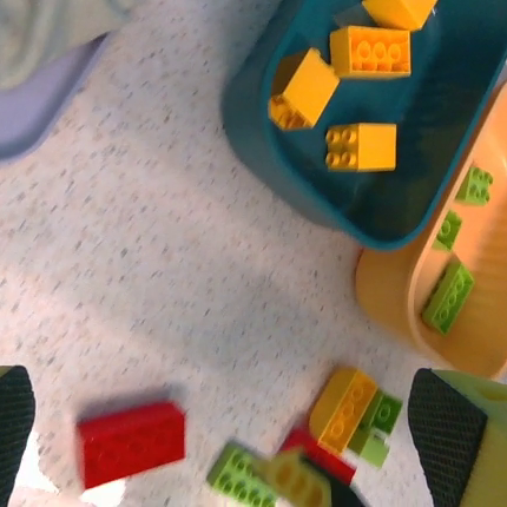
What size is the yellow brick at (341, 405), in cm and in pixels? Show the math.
Actual span ≈ 6.3 cm
Endpoints: (320, 443), (360, 371)
Span in pixels = √((360 - 320)² + (443 - 371)²) = 82 px
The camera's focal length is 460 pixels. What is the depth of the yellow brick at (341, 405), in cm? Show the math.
Depth = focal length × actual span / span in pixels = 460 × 6.3 / 82 = 35.3 cm
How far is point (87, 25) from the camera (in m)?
0.231
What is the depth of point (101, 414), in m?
0.280
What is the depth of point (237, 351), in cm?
32.6
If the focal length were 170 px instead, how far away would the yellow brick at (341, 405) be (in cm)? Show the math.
Depth = focal length × actual span / span in pixels = 170 × 6.3 / 82 = 13.1 cm
